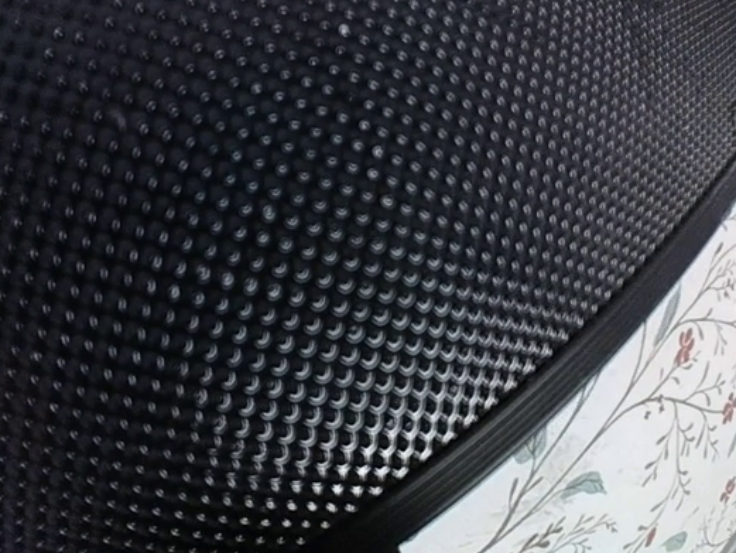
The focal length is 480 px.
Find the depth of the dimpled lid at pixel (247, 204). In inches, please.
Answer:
1.9 in
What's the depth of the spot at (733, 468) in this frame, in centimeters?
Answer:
20.9 cm
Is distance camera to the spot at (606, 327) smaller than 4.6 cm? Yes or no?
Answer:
no
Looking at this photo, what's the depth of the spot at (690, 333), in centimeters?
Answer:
17.1 cm
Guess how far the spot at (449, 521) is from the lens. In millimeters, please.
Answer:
128 mm
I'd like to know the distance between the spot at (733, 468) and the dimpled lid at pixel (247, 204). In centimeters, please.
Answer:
30.1 cm
